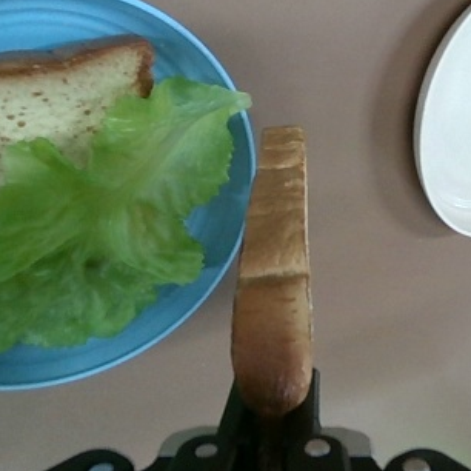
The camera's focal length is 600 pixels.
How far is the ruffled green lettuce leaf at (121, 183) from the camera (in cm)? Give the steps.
Real size ≈ 14.6 cm
Edges: (17, 343), (190, 79)
Size in the image = √((190 - 17)² + (343 - 79)²) = 316 px
Depth = focal length × real size / size in the image = 600 × 14.6 / 316 = 27.7 cm
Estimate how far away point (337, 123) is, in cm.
37.9
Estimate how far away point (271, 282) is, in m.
0.139
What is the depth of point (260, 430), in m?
0.131
